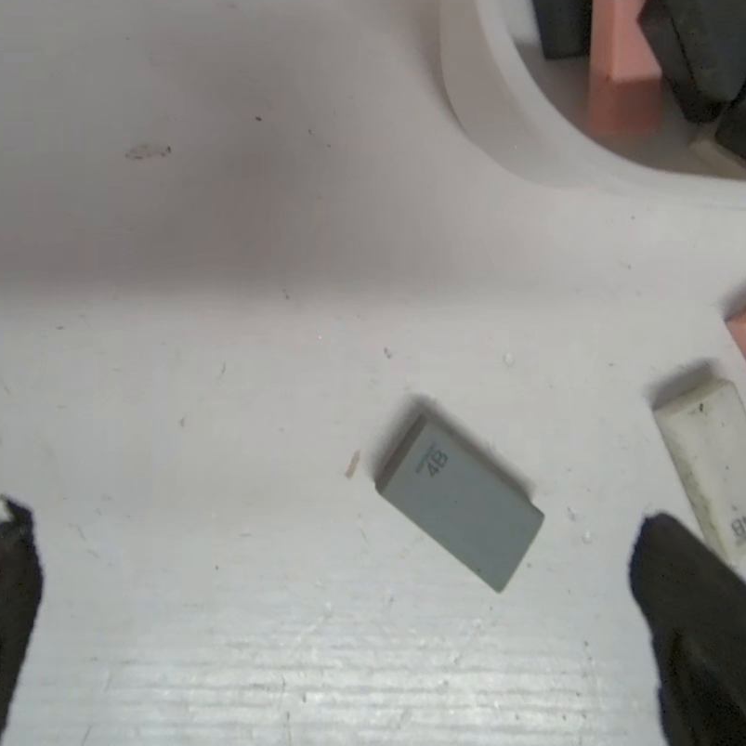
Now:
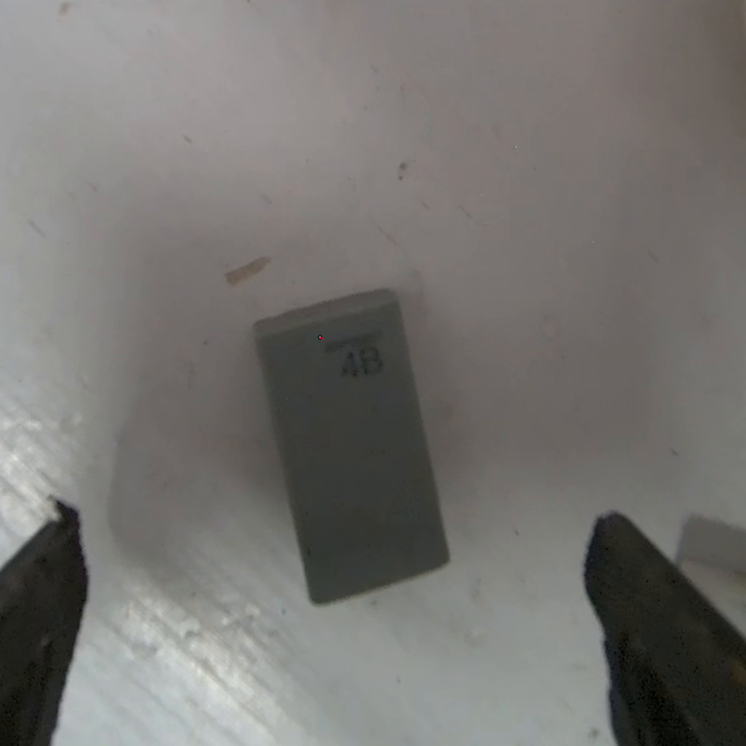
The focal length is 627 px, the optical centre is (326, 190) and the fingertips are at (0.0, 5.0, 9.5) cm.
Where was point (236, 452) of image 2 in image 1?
[412, 554]
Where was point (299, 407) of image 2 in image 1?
[424, 508]
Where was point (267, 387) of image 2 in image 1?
[403, 512]
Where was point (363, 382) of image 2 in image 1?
[444, 469]
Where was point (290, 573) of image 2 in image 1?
[476, 586]
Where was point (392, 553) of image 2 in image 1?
[515, 535]
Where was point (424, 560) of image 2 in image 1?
[533, 524]
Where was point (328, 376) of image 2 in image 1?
[426, 482]
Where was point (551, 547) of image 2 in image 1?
[591, 462]
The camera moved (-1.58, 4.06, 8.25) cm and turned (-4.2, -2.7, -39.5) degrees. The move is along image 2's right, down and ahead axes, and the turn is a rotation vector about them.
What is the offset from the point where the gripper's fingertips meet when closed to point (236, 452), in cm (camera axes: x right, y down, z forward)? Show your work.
Match in image 1: (412, 554)
Lens distortion: small, but non-square pixels can throw off triangulation
Depth by eye ≈ 11.0 cm
Right of the camera ≈ -1.6 cm
Down from the camera ≈ 4.3 cm
From the fingertips = (right, down, depth) - fingertips = (-1.6, 4.3, 11.0) - (0.0, 5.0, 9.5) = (-1.6, -0.7, 1.5) cm
Between the fingers? no
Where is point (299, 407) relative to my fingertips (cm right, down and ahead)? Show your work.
Match in image 1: (424, 508)
Lens distortion: small, but non-square pixels can throw off triangulation
Depth by eye ≈ 10.2 cm
Right of the camera ≈ -0.4 cm
Down from the camera ≈ 3.3 cm
From the fingertips = (right, down, depth) - fingertips = (-0.4, 3.3, 10.2) - (0.0, 5.0, 9.5) = (-0.4, -1.7, 0.7) cm
Between the fingers? maybe
